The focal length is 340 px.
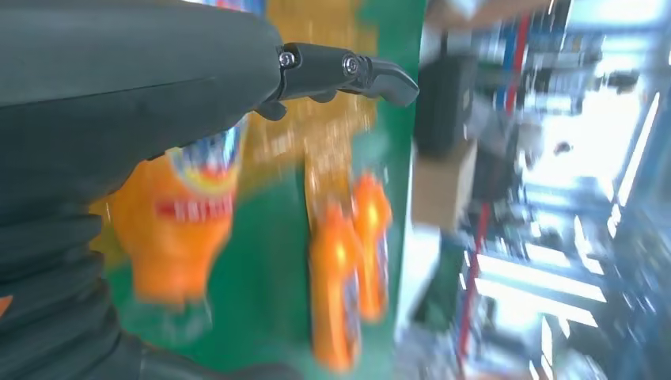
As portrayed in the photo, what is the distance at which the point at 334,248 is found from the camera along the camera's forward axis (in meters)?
0.46

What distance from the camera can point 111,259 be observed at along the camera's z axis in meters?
0.24

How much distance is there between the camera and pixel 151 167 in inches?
7.84
